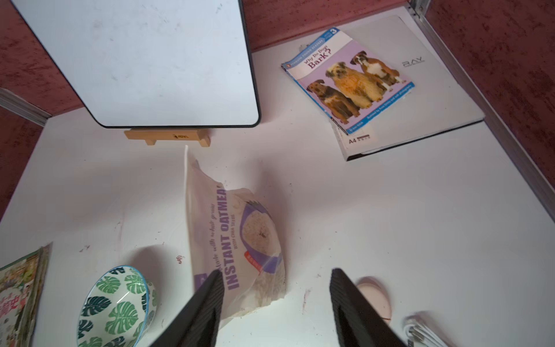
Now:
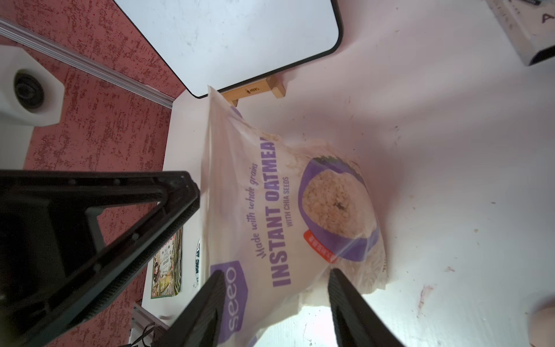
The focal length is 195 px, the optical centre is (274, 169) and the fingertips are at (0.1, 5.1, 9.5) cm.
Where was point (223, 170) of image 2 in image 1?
[198, 209]
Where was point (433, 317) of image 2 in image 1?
[311, 311]
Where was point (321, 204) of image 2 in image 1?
[252, 234]
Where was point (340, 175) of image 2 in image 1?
[263, 214]
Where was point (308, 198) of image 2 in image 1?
[245, 230]
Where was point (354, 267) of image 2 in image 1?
[270, 277]
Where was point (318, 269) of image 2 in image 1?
[253, 277]
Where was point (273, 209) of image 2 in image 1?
[225, 237]
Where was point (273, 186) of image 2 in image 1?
[225, 221]
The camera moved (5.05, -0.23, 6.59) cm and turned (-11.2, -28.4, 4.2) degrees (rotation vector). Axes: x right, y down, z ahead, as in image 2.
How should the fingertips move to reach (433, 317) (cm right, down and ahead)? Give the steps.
In image 1: (311, 311)
Lens distortion: small, but non-square pixels can throw off triangulation
Estimated depth ≈ 18.4 cm
Right of the camera ≈ 15.1 cm
Down from the camera ≈ 13.1 cm
Offset = (right, down, depth) - fingertips = (15.1, 13.1, 18.4) - (0.1, 5.1, 9.5) = (15.0, 8.0, 8.9) cm
Between the fingers? no
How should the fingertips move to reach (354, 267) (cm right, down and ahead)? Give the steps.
In image 1: (270, 277)
Lens distortion: small, but non-square pixels can throw off triangulation
Estimated depth ≈ 15.6 cm
Right of the camera ≈ 6.5 cm
Down from the camera ≈ 7.3 cm
Offset = (right, down, depth) - fingertips = (6.5, 7.3, 15.6) - (0.1, 5.1, 9.5) = (6.4, 2.2, 6.1) cm
Between the fingers? no
